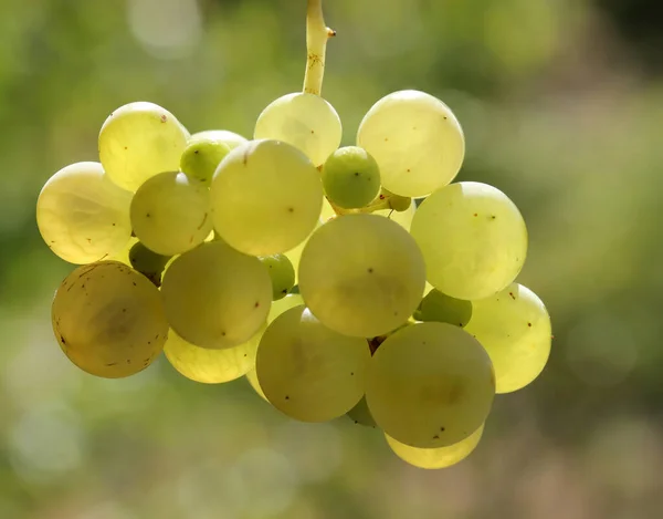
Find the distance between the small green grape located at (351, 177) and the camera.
about 13.0 cm

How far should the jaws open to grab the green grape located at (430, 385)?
about 1.6 cm

